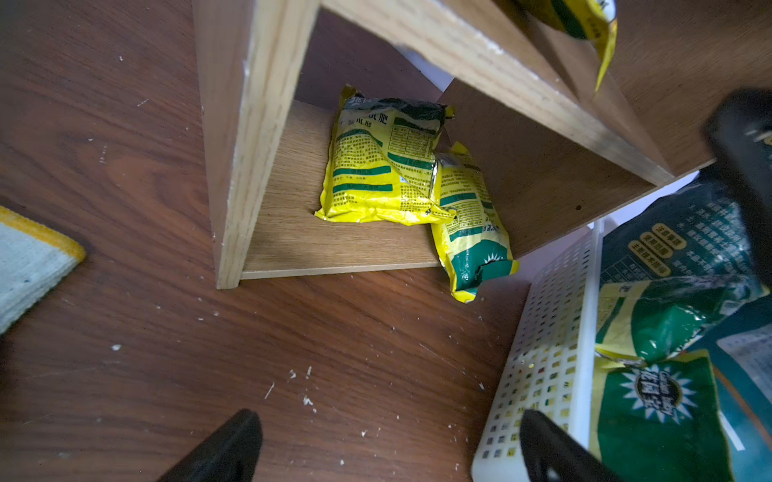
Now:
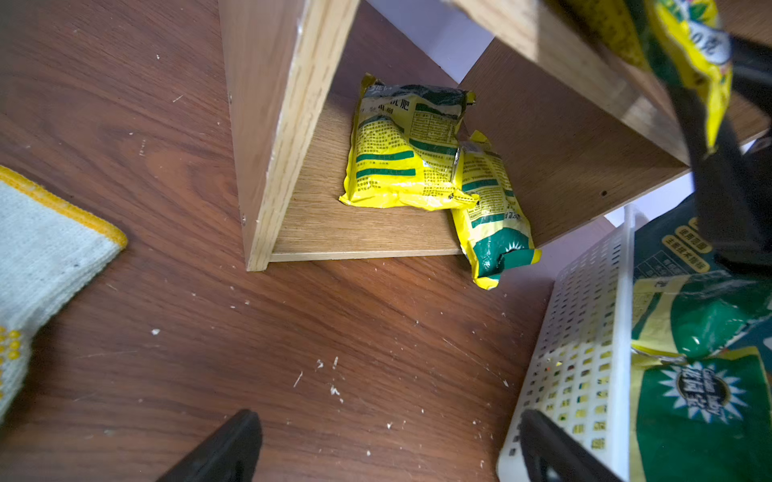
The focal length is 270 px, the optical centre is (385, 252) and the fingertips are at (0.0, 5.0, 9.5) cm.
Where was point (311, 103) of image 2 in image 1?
[267, 138]
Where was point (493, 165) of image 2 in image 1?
[472, 178]
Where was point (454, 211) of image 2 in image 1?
[432, 225]
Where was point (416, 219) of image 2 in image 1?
[395, 232]
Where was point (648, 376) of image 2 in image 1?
[610, 378]
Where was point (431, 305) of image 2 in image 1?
[408, 311]
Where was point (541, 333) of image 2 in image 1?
[517, 335]
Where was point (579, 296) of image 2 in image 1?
[552, 299]
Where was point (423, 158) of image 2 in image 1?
[401, 173]
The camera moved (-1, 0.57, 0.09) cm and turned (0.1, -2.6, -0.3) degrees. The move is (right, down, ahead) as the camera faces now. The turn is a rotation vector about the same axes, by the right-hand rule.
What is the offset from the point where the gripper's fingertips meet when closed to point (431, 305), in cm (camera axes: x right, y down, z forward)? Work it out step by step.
Same point in image 1: (408, 311)
Lens distortion: small
Without the rotation = (408, 311) rotated by (-0.1, 2.6, 0.3) degrees = (420, 312)
Disparity in x = 420 - 431 = -11 px
Pixels from centre = 420 - 385 = 35 px
Depth = (focal length · move right - pixels from centre · move ahead) / disparity = (270 · (-1) - 35 · 0.09) / (-11) = (-270 - 3.15) / (-11) = -273.15 / (-11) = 24.8 cm
Right of the camera ≈ 4.2 cm
Down from the camera ≈ 4.5 cm
From the fingertips = (right, down, depth) - fingertips = (4.2, 4.5, 24.8) - (0.0, 5.0, 9.5) = (4.2, -0.5, 15.3) cm
If I closed now, would that point be between the fingertips? no
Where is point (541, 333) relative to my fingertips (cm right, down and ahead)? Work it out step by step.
Same point in image 1: (517, 335)
Lens distortion: small
Without the rotation = (517, 335) rotated by (-0.1, 2.6, 0.3) degrees = (532, 338)
Disparity in x = 532 - 541 = -9 px, too small to triangulate
Estimated depth ≈ 29.1 cm
Right of the camera ≈ 16.8 cm
Down from the camera ≈ 8.1 cm
From the fingertips = (right, down, depth) - fingertips = (16.8, 8.1, 29.1) - (0.0, 5.0, 9.5) = (16.8, 3.1, 19.6) cm
If I closed now, would that point be between the fingertips? no
